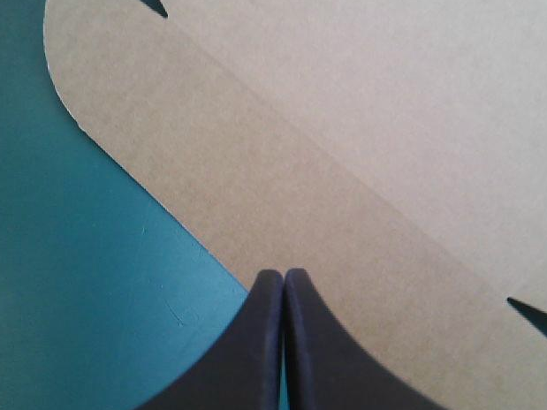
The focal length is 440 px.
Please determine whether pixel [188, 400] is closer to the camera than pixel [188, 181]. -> Yes.
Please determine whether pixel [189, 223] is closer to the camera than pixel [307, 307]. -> No.
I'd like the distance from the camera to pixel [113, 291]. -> Approximately 27.2 centimetres.
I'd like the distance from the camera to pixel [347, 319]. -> Approximately 26.2 centimetres.
